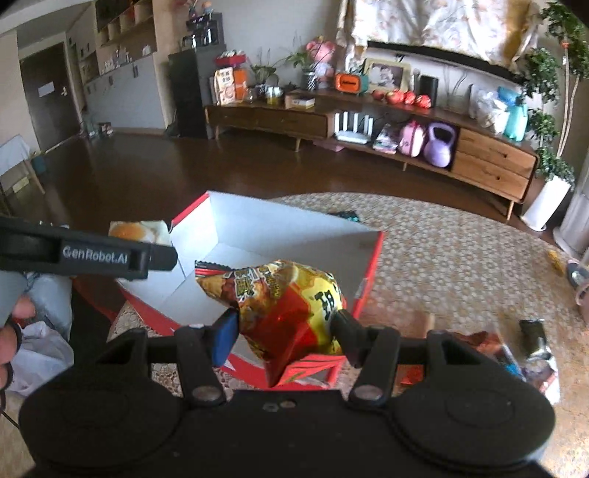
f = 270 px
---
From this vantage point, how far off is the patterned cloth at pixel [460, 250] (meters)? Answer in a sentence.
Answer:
In camera coordinates, the patterned cloth at pixel [460, 250] has a depth of 0.4 m.
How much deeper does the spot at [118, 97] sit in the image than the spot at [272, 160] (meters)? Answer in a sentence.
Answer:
The spot at [118, 97] sits deeper in the scene than the spot at [272, 160], by 0.8 m.
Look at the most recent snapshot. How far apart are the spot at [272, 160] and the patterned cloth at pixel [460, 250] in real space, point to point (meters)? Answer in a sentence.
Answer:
distance from the spot at [272, 160] to the patterned cloth at pixel [460, 250] is roughly 1.6 m
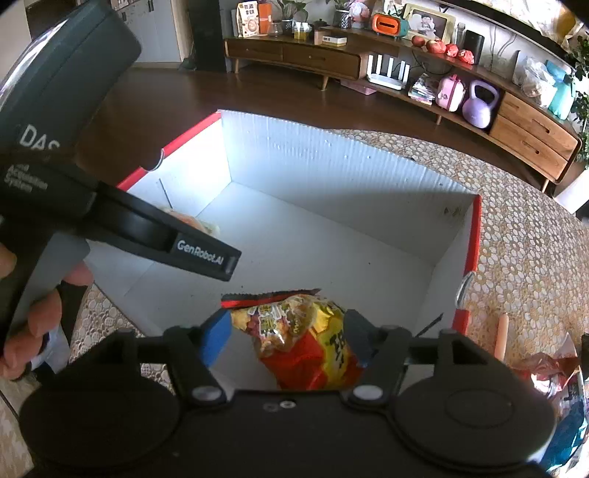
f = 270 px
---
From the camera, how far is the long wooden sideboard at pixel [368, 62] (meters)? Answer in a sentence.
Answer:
The long wooden sideboard at pixel [368, 62] is at a depth of 1.3 m.
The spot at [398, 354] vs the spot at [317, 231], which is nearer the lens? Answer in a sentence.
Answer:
Of the spot at [398, 354] and the spot at [317, 231], the shallower in depth is the spot at [398, 354].
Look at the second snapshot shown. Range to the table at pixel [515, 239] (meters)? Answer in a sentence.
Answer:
The z-distance from the camera to the table at pixel [515, 239] is 0.3 m.
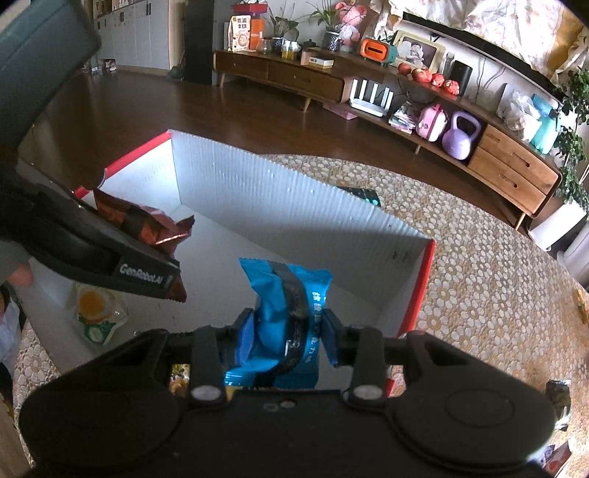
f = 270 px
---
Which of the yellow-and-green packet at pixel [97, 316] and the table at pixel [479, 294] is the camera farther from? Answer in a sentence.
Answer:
In terms of distance to the camera, between the yellow-and-green packet at pixel [97, 316] and the table at pixel [479, 294] the larger belongs to the table.
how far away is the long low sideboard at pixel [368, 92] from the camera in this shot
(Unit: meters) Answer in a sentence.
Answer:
The camera sees the long low sideboard at pixel [368, 92] at a depth of 1.5 m.
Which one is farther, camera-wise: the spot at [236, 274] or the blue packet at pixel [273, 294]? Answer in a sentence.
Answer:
Of the spot at [236, 274] and the blue packet at pixel [273, 294], the one with the larger depth is the spot at [236, 274].
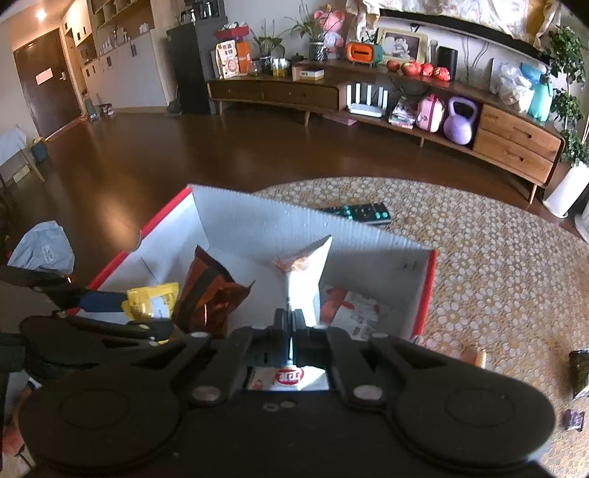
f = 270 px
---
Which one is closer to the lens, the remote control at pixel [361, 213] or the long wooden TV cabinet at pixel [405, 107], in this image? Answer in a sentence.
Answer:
Of the two, the remote control at pixel [361, 213] and the long wooden TV cabinet at pixel [405, 107], the one nearest the camera is the remote control.
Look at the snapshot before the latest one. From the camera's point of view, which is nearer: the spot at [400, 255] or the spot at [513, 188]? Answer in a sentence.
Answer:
For the spot at [400, 255] versus the spot at [513, 188], closer to the camera is the spot at [400, 255].
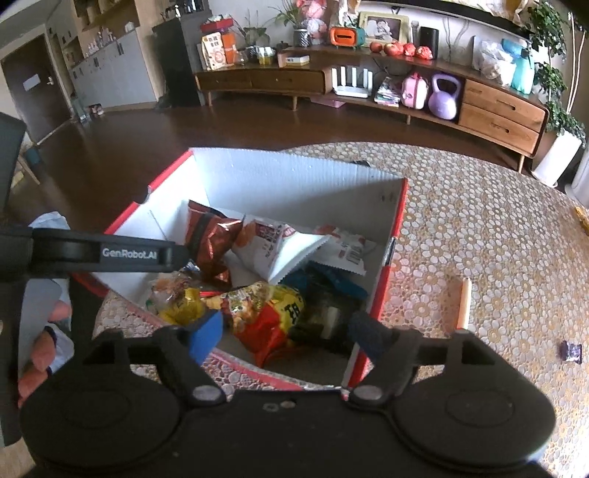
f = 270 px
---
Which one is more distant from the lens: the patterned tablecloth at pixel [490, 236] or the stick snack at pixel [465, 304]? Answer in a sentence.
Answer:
Checking the patterned tablecloth at pixel [490, 236] against the stick snack at pixel [465, 304], the farther from the camera turns out to be the patterned tablecloth.
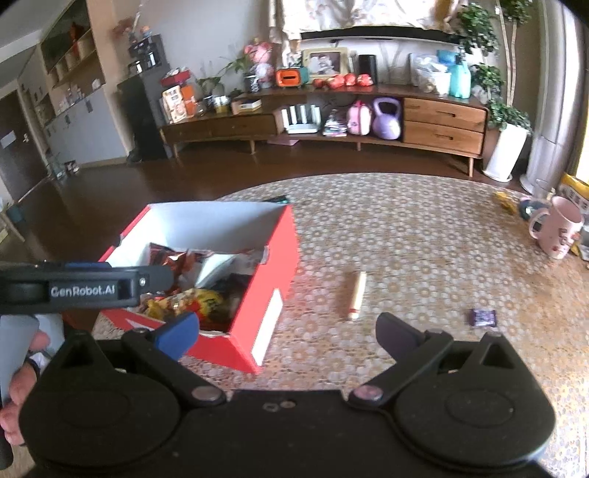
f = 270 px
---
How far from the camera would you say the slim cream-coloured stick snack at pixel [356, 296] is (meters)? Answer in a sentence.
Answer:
The camera is separated from the slim cream-coloured stick snack at pixel [356, 296] by 0.4 m.
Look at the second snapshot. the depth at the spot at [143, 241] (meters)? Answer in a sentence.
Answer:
The estimated depth of the spot at [143, 241] from the camera is 0.1 m.
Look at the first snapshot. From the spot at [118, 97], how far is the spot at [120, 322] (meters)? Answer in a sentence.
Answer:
The real-world distance between the spot at [118, 97] and the spot at [120, 322] is approximately 3.7 m.
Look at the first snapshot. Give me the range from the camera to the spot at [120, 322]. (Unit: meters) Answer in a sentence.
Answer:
The z-distance from the camera to the spot at [120, 322] is 0.4 m.
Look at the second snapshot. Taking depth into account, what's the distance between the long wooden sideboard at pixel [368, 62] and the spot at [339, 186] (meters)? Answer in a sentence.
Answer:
The long wooden sideboard at pixel [368, 62] and the spot at [339, 186] sit about 1.6 m from each other.
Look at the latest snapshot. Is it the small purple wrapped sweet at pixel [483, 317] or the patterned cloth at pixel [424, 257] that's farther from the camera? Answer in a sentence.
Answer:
Checking the small purple wrapped sweet at pixel [483, 317] against the patterned cloth at pixel [424, 257], the farther from the camera turns out to be the patterned cloth.
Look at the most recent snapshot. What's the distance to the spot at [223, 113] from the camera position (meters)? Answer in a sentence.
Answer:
The depth at the spot at [223, 113] is 1.9 m.
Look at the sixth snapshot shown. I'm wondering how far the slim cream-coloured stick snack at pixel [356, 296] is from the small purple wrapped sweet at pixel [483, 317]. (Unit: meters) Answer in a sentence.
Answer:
The Euclidean distance from the small purple wrapped sweet at pixel [483, 317] to the slim cream-coloured stick snack at pixel [356, 296] measures 0.2 m.
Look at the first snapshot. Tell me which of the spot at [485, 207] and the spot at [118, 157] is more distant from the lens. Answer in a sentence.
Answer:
Comparing the spot at [118, 157] and the spot at [485, 207], the more distant object is the spot at [118, 157].
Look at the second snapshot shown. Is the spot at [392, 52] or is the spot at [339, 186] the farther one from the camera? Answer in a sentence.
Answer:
Of the spot at [392, 52] and the spot at [339, 186], the more distant from the viewpoint is the spot at [392, 52].
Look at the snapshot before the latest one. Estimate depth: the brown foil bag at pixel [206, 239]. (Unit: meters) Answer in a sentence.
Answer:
In camera coordinates, the brown foil bag at pixel [206, 239] has a depth of 0.3 m.
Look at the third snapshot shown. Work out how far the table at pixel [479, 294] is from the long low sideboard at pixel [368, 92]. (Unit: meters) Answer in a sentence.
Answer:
The real-world distance between the table at pixel [479, 294] and the long low sideboard at pixel [368, 92] is approximately 1.6 m.
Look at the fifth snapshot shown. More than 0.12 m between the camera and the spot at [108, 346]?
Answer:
No.
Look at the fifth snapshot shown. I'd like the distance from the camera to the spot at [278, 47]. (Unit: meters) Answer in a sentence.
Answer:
The distance from the camera to the spot at [278, 47] is 1.5 m.
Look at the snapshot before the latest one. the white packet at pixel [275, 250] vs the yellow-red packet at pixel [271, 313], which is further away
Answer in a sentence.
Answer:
Between the white packet at pixel [275, 250] and the yellow-red packet at pixel [271, 313], the greater distance from the camera belongs to the white packet.
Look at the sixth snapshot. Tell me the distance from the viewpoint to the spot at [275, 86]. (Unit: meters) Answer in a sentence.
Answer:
The camera is separated from the spot at [275, 86] by 1.7 m.
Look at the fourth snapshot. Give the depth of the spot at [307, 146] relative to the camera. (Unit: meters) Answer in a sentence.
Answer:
The z-distance from the camera to the spot at [307, 146] is 1.6 m.
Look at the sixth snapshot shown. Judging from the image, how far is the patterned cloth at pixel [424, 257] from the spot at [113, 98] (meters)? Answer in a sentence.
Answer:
distance from the patterned cloth at pixel [424, 257] to the spot at [113, 98] is roughly 3.1 m
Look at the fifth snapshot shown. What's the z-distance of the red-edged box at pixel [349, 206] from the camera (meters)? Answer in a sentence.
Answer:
Along the camera's viewing axis, the red-edged box at pixel [349, 206] is 0.3 m out.
